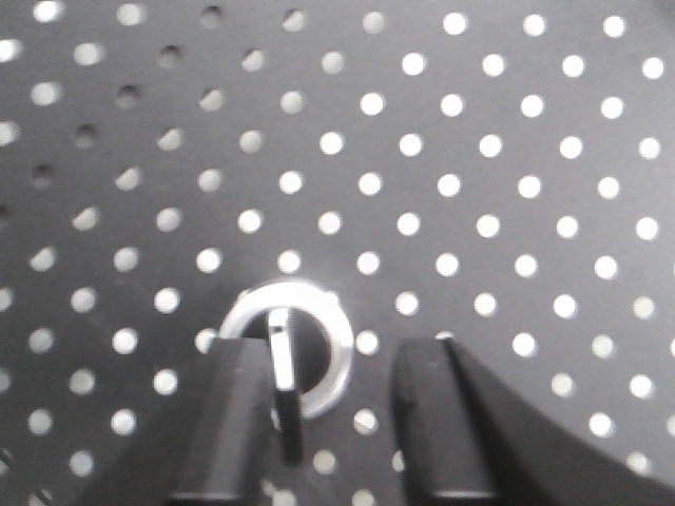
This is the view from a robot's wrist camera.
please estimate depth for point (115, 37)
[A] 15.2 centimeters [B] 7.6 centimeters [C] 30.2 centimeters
[A] 15.2 centimeters
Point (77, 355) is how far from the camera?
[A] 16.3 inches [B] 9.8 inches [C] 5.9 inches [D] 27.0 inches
[C] 5.9 inches
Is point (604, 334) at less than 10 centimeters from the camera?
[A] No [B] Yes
[A] No
